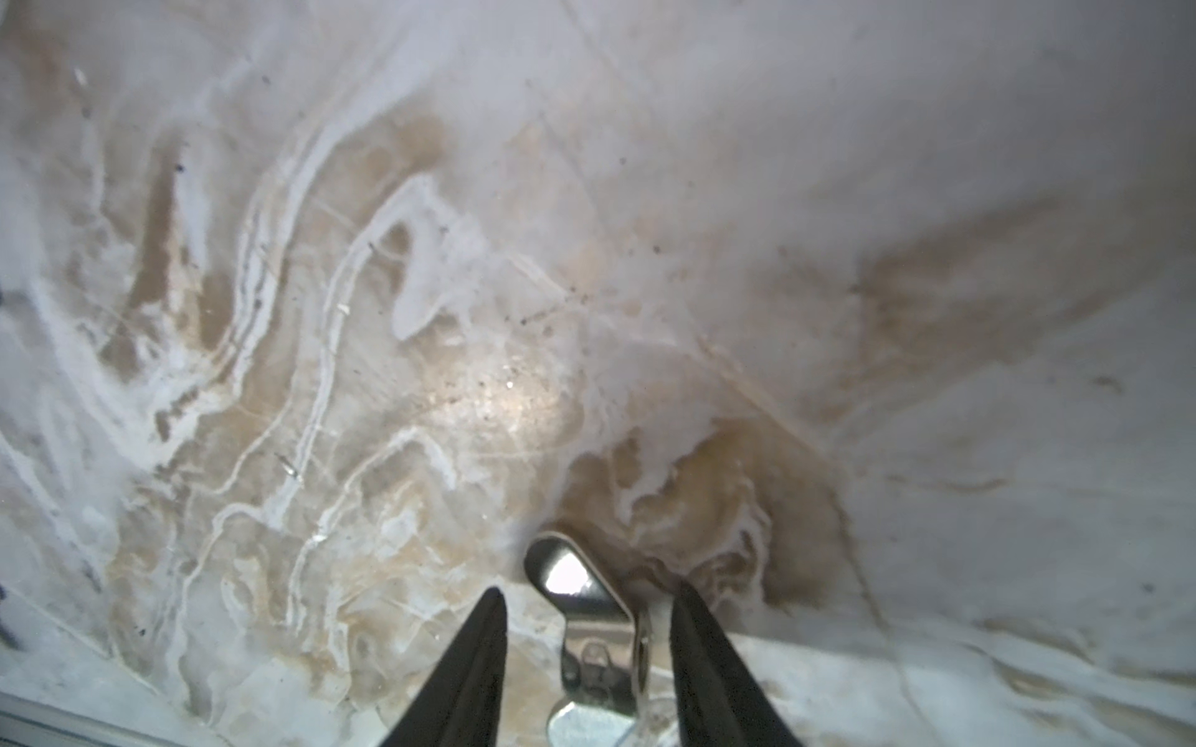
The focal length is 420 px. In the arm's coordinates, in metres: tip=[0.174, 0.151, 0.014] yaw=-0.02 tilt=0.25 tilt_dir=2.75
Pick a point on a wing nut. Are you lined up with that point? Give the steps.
Wing nut: pixel (595, 653)
Going straight down, the gripper lands at: (591, 609)
Error right in the picture ≈ 0.002 m
Error up in the picture ≈ -0.005 m
Picture right, in the arm's axes = (cos(yaw), sin(yaw)) = (cos(-0.02), sin(-0.02)) = (1.000, -0.020)
Picture up, in the arm's axes = (-sin(yaw), cos(yaw)) = (0.020, 1.000)
Move = error right × picture right + error up × picture up = 0.002 × (1.000, -0.020) + (-0.005) × (0.020, 1.000) = (0.002, -0.005) m
Goal = tip + move = (0.174, 0.151) + (0.002, -0.005) = (0.176, 0.146) m
Length of the move = √(0.002² + (-0.005)²) = 0.005 m
Lined up (within 0.02 m)? 0.005 < 0.02, so yes
